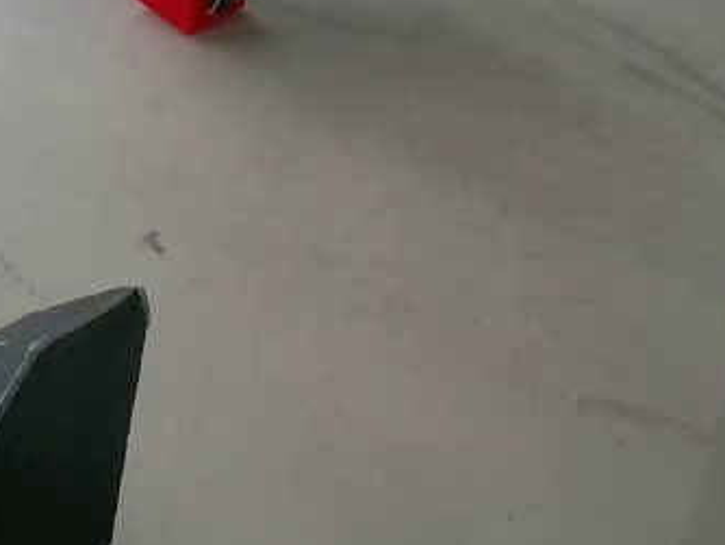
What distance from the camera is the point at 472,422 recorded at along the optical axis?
214 mm

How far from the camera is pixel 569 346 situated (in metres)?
0.235

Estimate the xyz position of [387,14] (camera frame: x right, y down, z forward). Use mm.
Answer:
(10, -99, 327)

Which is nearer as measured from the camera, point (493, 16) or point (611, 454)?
point (611, 454)

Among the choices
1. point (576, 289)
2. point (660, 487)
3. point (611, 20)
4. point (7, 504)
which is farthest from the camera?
point (611, 20)

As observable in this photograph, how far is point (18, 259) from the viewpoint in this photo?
0.228 meters

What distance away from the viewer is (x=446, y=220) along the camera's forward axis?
26.0cm

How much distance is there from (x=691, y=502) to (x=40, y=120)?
21.5cm

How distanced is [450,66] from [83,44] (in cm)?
12.9

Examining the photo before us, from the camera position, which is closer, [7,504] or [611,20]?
[7,504]

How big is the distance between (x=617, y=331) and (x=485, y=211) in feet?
0.179

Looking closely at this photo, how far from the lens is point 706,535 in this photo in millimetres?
203

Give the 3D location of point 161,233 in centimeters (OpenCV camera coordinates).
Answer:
(-5.6, -1.1, 24.1)

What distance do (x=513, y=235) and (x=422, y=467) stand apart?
0.086 metres

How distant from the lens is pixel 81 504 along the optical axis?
0.080 m

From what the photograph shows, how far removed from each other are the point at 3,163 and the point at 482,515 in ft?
0.550

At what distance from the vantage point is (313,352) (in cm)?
22.1

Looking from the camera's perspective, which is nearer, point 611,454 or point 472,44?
point 611,454

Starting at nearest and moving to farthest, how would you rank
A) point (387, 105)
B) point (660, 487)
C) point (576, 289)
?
point (660, 487)
point (576, 289)
point (387, 105)

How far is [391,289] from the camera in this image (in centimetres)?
23.8

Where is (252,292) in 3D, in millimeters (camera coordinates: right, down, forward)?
(-29, 5, 232)

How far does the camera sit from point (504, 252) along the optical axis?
254 millimetres
